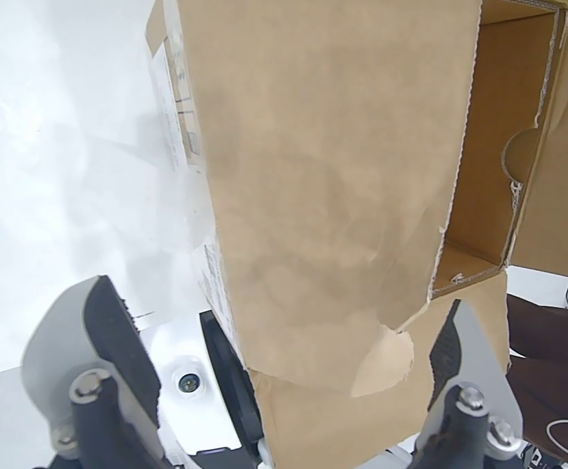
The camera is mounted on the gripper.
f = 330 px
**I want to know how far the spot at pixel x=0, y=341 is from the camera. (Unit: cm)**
Approximately 28.9 centimeters.

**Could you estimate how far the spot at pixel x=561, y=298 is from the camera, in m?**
Approximately 2.260 meters.

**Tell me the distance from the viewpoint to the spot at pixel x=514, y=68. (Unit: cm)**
Approximately 30.5 centimeters.

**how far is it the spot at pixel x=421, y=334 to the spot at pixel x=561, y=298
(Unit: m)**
Approximately 2.780 meters.

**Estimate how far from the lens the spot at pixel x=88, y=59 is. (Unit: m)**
Approximately 0.277 meters.

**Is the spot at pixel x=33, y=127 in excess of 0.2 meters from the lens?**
Yes.

